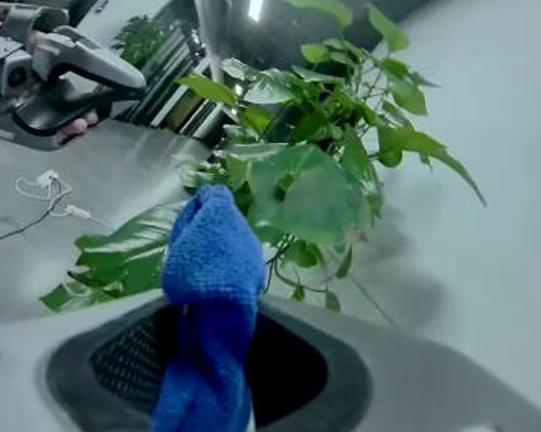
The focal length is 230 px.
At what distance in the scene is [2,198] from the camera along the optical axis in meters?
0.86

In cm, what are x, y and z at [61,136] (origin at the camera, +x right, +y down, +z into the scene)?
(-17.6, -6.5, 13.8)

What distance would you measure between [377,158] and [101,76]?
0.49 metres

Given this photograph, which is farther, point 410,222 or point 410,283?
point 410,222

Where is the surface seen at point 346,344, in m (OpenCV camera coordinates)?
(0.025, 0.040, 0.071)

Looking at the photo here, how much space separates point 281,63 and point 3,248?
4.90 meters

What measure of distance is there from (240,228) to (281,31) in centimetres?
438.3

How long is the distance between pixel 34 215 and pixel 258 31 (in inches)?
178.15

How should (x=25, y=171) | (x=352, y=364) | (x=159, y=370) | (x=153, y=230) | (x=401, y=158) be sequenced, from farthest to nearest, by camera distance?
(x=25, y=171), (x=401, y=158), (x=153, y=230), (x=159, y=370), (x=352, y=364)

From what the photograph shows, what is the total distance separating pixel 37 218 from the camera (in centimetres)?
105.5

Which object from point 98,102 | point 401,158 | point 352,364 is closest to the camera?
point 352,364

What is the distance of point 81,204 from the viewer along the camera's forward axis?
1.52m

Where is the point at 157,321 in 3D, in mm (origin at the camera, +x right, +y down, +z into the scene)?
(-41, 42, 79)

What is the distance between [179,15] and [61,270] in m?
3.94

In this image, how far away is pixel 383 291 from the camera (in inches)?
22.42

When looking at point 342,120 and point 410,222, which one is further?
point 410,222

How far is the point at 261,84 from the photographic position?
0.36m

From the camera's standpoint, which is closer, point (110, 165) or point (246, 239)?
point (246, 239)

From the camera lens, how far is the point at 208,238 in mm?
89

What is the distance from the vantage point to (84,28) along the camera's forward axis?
1.45m

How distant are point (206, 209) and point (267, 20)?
4.46 m

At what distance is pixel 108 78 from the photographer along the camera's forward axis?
0.494 feet

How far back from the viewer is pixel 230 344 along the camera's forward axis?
86mm
